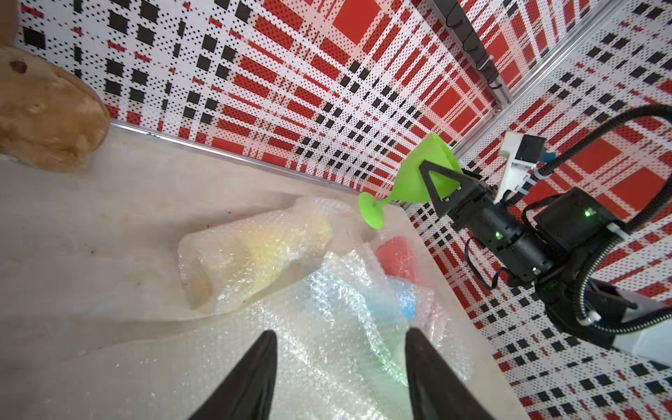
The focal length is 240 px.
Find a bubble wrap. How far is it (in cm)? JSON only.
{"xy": [234, 257], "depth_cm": 27.2}
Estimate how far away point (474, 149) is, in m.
0.802
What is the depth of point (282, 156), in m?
0.625
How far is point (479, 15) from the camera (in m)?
0.502
